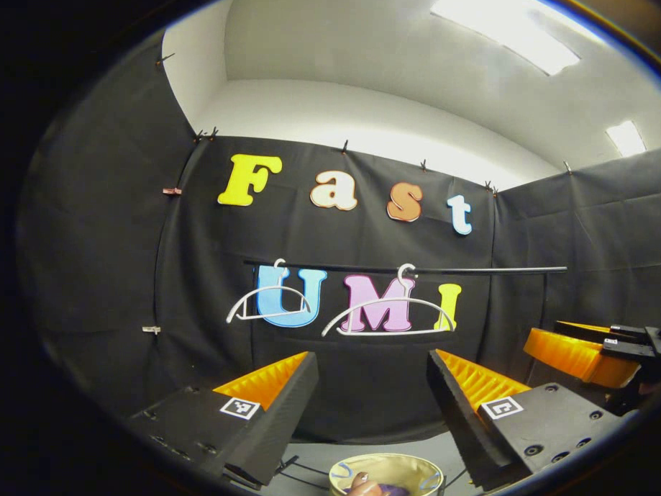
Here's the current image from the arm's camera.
range the spot at pixel (x=379, y=134) to the rail at (x=459, y=271)	141 centimetres.
closest between the spot at pixel (x=467, y=179) and the rail at (x=459, y=271)	The rail at (x=459, y=271).
camera-to-spot at pixel (x=379, y=134) distance	146 centimetres.
the spot at pixel (x=495, y=234) depth	99 centimetres.
how much farther the spot at pixel (x=426, y=145) is than the spot at pixel (x=460, y=351)	51 centimetres.
the spot at pixel (x=520, y=248) range from camera	87 centimetres.
the spot at pixel (x=525, y=137) range from camera	153 centimetres.
